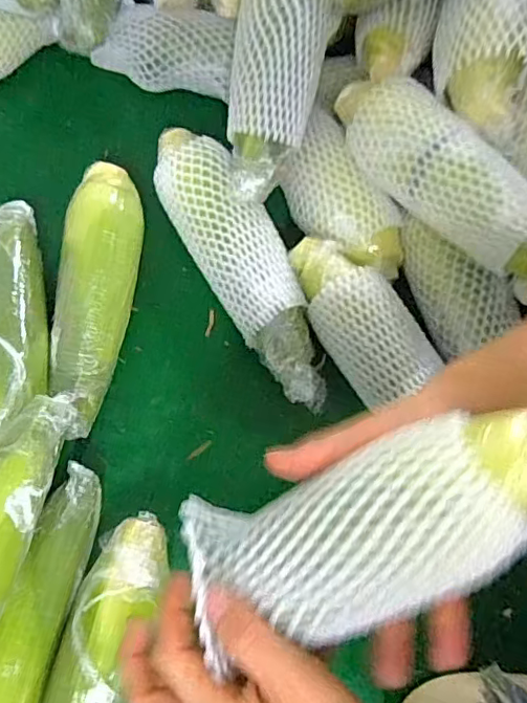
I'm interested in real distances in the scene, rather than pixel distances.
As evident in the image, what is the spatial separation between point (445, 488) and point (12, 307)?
1.124 feet

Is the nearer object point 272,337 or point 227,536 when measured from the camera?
point 227,536

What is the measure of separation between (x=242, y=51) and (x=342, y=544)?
0.393 m

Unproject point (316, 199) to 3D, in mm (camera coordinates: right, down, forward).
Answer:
(42, -131, 525)

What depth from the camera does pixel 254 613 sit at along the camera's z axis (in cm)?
28.4

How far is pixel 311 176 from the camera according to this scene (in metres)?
0.524

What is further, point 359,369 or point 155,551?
point 359,369

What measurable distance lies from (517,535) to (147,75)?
520 millimetres

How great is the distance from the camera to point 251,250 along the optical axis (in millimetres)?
491

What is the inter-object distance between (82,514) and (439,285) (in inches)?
13.52

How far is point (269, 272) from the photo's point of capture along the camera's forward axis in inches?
19.34

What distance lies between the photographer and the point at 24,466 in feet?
1.240

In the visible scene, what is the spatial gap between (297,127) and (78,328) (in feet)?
0.783

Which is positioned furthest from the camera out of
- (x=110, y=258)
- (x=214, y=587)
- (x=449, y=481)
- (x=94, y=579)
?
(x=110, y=258)

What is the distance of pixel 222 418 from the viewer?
51.4 centimetres

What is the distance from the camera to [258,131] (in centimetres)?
48.1

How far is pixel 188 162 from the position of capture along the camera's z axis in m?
0.507

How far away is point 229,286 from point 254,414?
11.3 cm

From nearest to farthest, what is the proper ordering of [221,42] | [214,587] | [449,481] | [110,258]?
[449,481] → [214,587] → [110,258] → [221,42]

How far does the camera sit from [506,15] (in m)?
0.474

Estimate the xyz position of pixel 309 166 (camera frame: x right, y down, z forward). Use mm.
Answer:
(36, -159, 523)

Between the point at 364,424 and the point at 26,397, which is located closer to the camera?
the point at 364,424

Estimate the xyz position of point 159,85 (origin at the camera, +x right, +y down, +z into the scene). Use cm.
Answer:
(-10.7, -26.6, 59.0)
